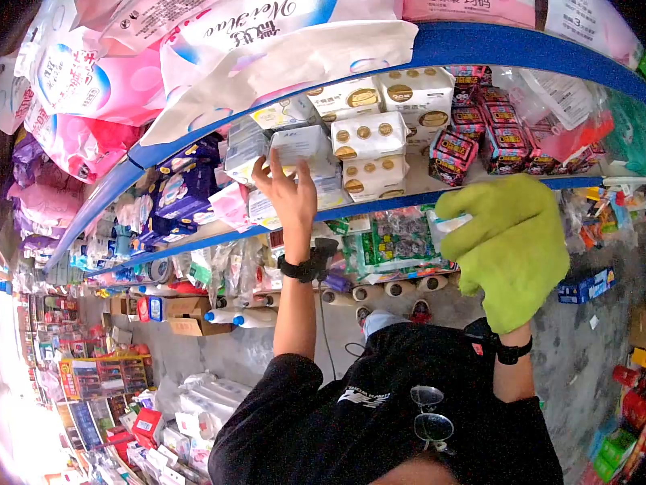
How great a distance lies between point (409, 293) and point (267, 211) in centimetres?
104.5

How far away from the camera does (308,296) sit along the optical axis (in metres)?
0.397

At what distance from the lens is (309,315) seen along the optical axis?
0.399 m

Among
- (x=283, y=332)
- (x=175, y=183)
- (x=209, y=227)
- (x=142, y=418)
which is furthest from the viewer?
(x=142, y=418)

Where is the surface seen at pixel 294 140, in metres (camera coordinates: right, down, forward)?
(-0.049, -0.173, 0.394)

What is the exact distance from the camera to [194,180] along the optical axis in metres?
0.501

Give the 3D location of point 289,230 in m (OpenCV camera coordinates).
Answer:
(-0.050, -0.018, 0.374)

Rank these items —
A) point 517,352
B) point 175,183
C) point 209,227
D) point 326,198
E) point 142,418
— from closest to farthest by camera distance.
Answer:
point 517,352, point 326,198, point 175,183, point 209,227, point 142,418

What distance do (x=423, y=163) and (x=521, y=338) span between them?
36.4cm

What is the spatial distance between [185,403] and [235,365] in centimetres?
51.3

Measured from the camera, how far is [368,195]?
0.463m

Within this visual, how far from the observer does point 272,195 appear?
371mm

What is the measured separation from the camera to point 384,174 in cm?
41.2

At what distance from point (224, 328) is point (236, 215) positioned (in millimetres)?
1283

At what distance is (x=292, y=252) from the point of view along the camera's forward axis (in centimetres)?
37.7

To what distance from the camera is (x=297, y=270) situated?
0.378 m

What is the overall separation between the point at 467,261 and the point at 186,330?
5.882ft

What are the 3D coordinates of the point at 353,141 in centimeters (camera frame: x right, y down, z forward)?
(4.6, -15.3, 35.3)

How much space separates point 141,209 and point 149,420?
1.393 m

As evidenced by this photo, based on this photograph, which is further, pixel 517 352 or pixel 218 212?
pixel 218 212

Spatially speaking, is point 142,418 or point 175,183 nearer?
point 175,183

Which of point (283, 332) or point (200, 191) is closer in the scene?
point (283, 332)

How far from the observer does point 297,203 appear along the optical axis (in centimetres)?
35.3
